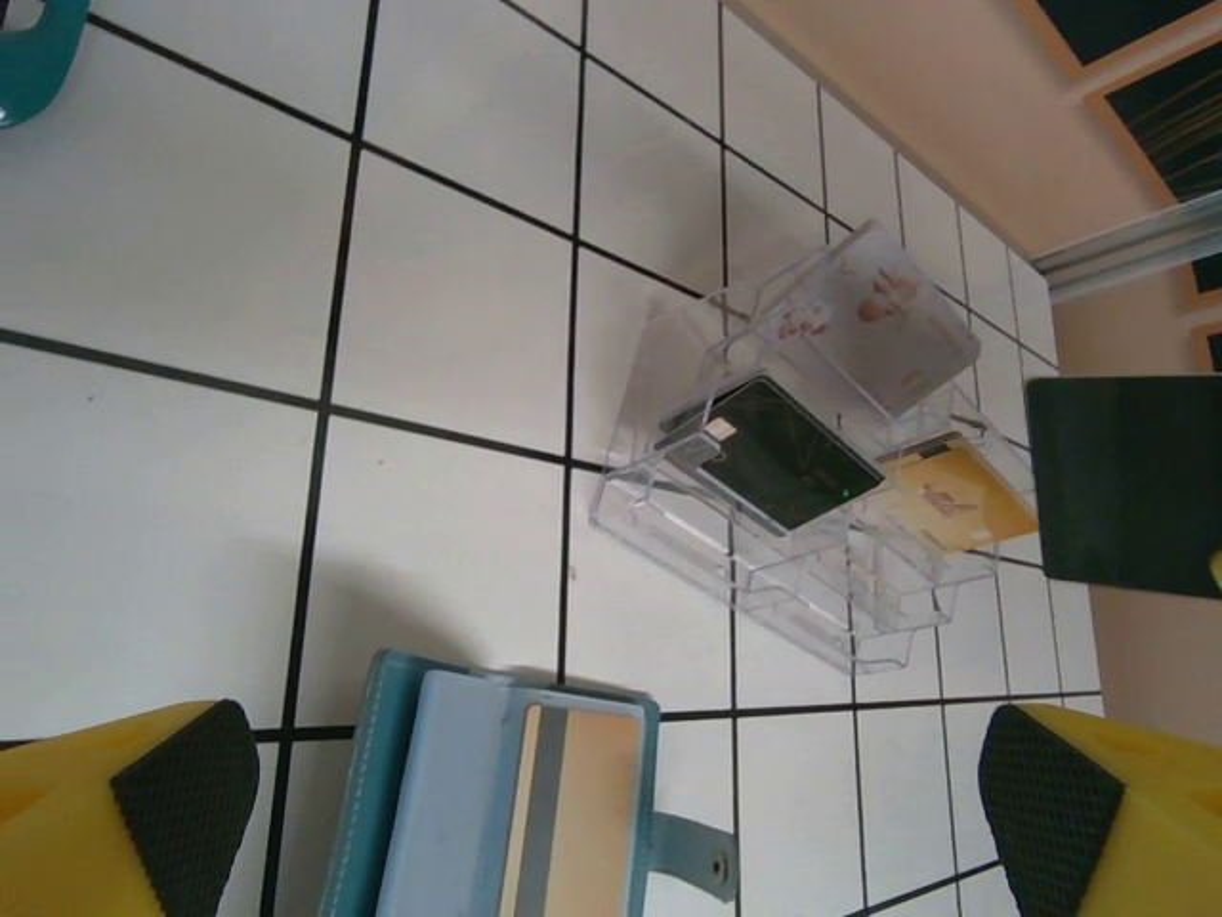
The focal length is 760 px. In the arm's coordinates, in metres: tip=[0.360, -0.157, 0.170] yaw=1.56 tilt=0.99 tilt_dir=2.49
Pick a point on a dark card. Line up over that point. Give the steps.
Dark card: at (1127, 488)
Where the gripper would land: (226, 701)
Offset right in the image ≈ 0.166 m
Offset up in the image ≈ 0.056 m
Image right, in the arm's axes = (cos(yaw), sin(yaw)) = (cos(1.56), sin(1.56)) = (0.011, 1.000)
Image up, in the arm's axes = (-sin(yaw), cos(yaw)) = (-1.000, 0.011)
Move = offset right × image right + offset up × image up = 0.166 × (0.011, 1.000) + 0.056 × (-1.000, 0.011) = (-0.054, 0.167) m
New position = tip + move = (0.360, -0.157) + (-0.054, 0.167) = (0.306, 0.010) m
Distance to move = √((-0.054)² + 0.167²) = 0.176 m
Lined up already (within 0.02 m)? 0.176 ≥ 0.02, so no
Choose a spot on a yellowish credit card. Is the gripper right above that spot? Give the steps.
Yellowish credit card: at (573, 803)
Where the gripper would land: (226, 701)
Offset right in the image ≈ 0.115 m
Offset up in the image ≈ -0.036 m
Image right, in the arm's axes = (cos(yaw), sin(yaw)) = (cos(1.56), sin(1.56)) = (0.011, 1.000)
Image up, in the arm's axes = (-sin(yaw), cos(yaw)) = (-1.000, 0.011)
Move = offset right × image right + offset up × image up = 0.115 × (0.011, 1.000) + (-0.036) × (-1.000, 0.011) = (0.037, 0.115) m
New position = tip + move = (0.360, -0.157) + (0.037, 0.115) = (0.397, -0.042) m
Distance to move = √(0.037² + 0.115²) = 0.121 m
Lined up (within 0.02 m)? 0.121 ≥ 0.02, so no
